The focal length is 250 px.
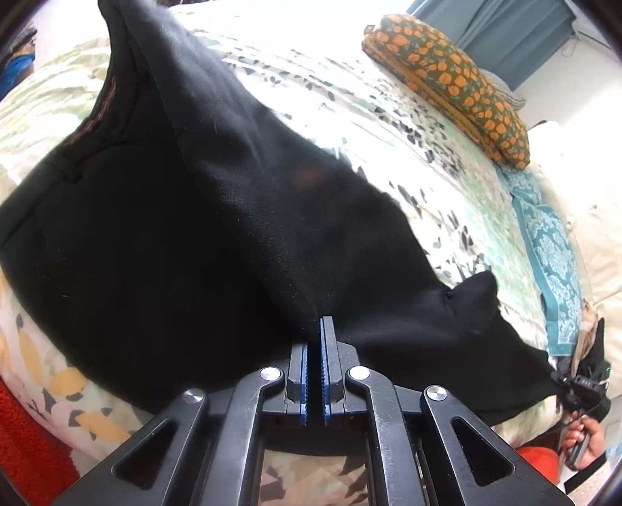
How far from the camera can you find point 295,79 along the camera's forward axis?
37.0cm

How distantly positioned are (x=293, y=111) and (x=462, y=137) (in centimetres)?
87.5

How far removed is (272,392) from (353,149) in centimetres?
33.0

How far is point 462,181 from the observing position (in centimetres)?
56.7

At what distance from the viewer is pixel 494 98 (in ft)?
2.279

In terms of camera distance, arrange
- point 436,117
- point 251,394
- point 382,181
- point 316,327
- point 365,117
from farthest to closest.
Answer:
point 436,117 → point 365,117 → point 382,181 → point 316,327 → point 251,394

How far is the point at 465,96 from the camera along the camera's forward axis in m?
0.714

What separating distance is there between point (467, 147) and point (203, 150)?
102.1 centimetres

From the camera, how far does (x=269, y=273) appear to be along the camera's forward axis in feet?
0.408

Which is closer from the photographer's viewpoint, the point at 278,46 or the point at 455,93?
the point at 278,46

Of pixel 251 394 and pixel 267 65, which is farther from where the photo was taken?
pixel 267 65

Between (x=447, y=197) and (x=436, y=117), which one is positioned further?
(x=436, y=117)

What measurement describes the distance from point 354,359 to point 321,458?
114 millimetres

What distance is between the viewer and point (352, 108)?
1.333 ft

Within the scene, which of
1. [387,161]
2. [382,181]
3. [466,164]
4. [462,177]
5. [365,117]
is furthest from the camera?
[466,164]

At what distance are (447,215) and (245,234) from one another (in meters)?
0.392

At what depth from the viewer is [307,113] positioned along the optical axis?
0.324m

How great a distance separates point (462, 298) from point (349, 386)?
0.248 m

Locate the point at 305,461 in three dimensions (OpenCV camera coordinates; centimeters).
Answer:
(-0.4, 14.1, 12.6)

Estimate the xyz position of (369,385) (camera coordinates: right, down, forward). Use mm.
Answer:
(18, 41, 69)

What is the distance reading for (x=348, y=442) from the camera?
0.139m

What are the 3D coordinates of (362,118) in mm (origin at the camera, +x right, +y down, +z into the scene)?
(94, -247, 404)

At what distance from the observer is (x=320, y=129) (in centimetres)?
31.6
